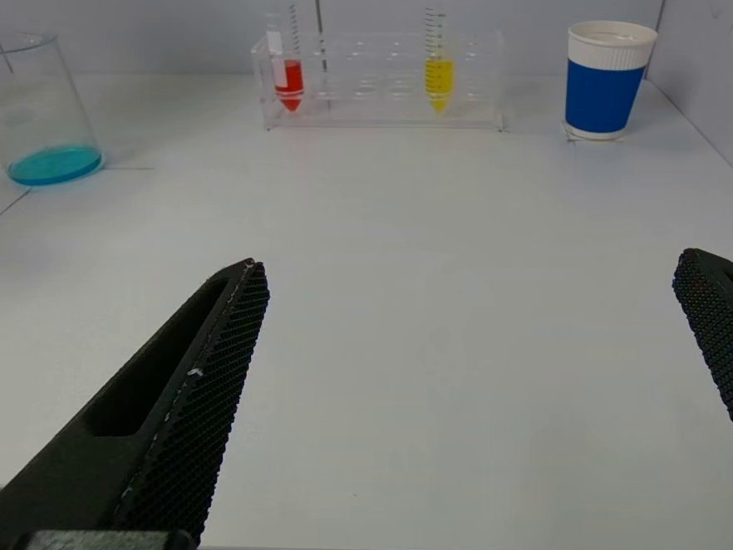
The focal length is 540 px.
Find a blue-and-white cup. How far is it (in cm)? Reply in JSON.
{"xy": [612, 44], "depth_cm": 45.6}
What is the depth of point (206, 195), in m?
0.43
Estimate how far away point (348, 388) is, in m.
0.28
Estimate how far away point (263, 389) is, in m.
0.28
